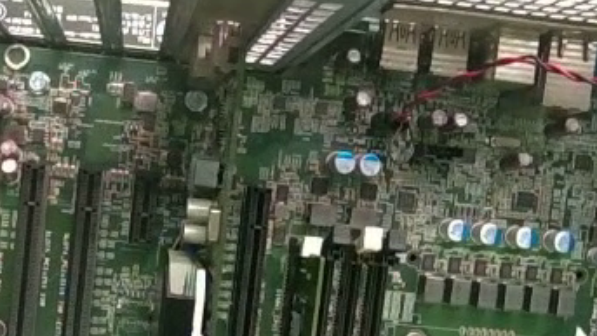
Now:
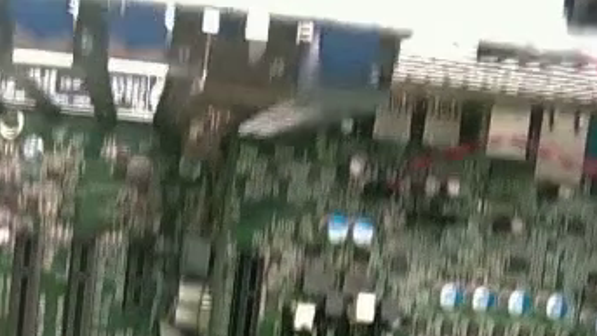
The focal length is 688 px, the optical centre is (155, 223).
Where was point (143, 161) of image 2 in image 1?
[150, 94]
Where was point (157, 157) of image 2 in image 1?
[163, 93]
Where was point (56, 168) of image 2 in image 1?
[62, 100]
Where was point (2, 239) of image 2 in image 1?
[9, 169]
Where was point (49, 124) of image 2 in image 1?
[56, 59]
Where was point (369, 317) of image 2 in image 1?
[377, 249]
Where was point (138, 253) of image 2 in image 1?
[144, 187]
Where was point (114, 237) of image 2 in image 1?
[120, 171]
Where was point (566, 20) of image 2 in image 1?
out of view
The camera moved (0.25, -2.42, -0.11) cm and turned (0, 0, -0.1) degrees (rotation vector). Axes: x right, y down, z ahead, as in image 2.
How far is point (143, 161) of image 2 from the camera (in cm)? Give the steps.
In image 1: (150, 94)
Lens distortion: small
Corrected for the turn = (150, 94) rotated by (0, 0, 0.1) degrees = (150, 94)
Shift in y = 94 − 161 = -67 px
Pixels from centre = 94 − 223 = -129 px
Depth = (focal length × move down − pixels from centre × move ahead) / shift = (688 × (-2.42) − (-129) × (-0.11)) / (-67) = (-1664.96 − 14.19) / (-67) = -1679.15 / (-67) = 25.1 cm
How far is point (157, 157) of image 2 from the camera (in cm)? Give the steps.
In image 1: (163, 93)
Lens distortion: small
Corrected for the turn = (163, 93) rotated by (0, 0, 0.1) degrees = (163, 93)
Shift in y = 93 − 157 = -64 px
Pixels from centre = 93 − 223 = -130 px
Depth = (focal length × move down − pixels from centre × move ahead) / shift = (688 × (-2.42) − (-130) × (-0.11)) / (-64) = (-1664.96 − 14.3) / (-64) = -1679.26 / (-64) = 26.2 cm
